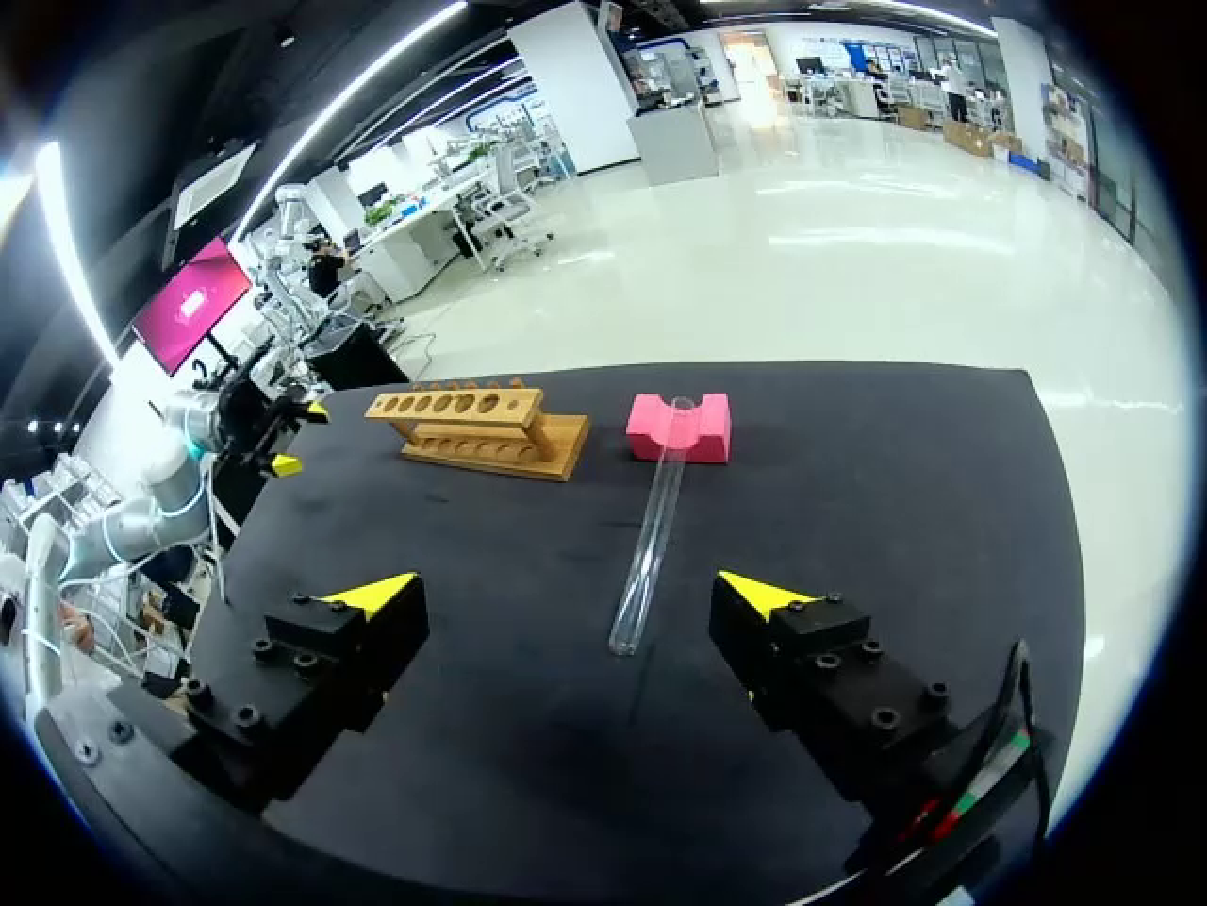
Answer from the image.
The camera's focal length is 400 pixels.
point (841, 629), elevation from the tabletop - 6.9 inches
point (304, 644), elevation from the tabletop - 8.7 inches
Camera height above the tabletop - 10.7 inches
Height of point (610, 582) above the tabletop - 0.0 inches
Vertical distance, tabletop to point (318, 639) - 8.6 inches
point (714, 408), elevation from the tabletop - 1.5 inches
